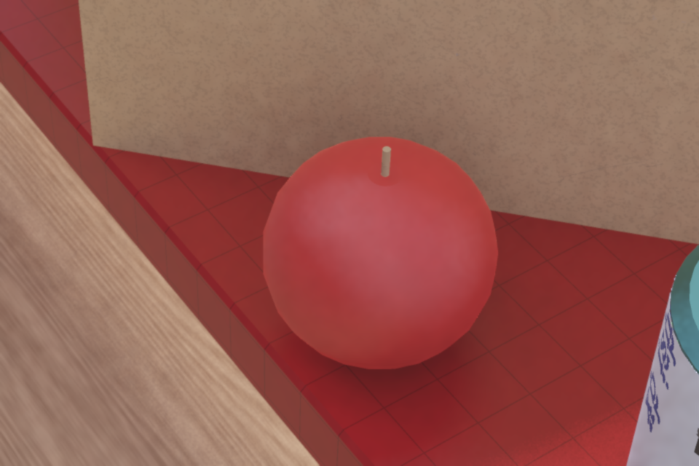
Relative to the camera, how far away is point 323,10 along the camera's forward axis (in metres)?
0.547

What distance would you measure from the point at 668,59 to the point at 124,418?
3.211ft

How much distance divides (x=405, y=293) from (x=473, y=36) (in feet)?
0.315

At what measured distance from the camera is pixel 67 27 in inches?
25.94

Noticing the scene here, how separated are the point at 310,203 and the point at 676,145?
13.3cm

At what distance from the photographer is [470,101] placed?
562 mm

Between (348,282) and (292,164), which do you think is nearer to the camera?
(348,282)

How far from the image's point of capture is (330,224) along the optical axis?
0.500 m

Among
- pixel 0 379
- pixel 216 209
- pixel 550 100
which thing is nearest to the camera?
pixel 550 100

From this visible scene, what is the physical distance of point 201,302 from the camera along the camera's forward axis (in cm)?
58.2

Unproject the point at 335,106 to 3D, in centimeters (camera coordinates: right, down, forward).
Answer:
(-0.5, -4.3, 57.6)

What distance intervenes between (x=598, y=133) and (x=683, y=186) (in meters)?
0.036

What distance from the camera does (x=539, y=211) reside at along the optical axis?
59.1cm

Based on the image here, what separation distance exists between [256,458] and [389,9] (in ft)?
3.015

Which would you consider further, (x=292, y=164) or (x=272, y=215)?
(x=292, y=164)

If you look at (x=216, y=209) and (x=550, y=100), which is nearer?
(x=550, y=100)

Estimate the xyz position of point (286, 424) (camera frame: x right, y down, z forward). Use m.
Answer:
(-0.021, 0.064, 0.560)

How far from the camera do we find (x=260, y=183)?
0.601 m

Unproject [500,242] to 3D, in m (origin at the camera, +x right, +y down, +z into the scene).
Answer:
(0.053, 0.003, 0.584)

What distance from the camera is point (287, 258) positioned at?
50.8cm

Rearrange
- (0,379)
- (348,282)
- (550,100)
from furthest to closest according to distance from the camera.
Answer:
(0,379)
(550,100)
(348,282)

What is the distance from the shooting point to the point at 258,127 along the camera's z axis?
0.589 meters
